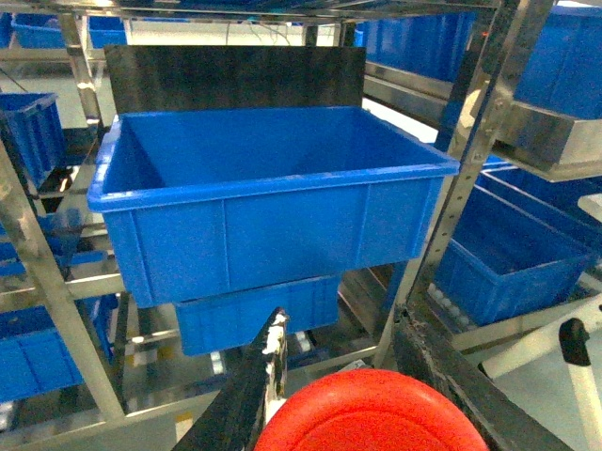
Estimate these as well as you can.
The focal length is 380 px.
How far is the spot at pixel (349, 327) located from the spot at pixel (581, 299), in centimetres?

65cm

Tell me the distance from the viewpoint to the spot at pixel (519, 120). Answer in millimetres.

661mm

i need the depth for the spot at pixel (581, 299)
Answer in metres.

1.03m

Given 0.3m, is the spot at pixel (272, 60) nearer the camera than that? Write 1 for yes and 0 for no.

0

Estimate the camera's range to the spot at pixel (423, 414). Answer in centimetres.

7cm

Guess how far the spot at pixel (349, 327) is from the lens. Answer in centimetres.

124cm

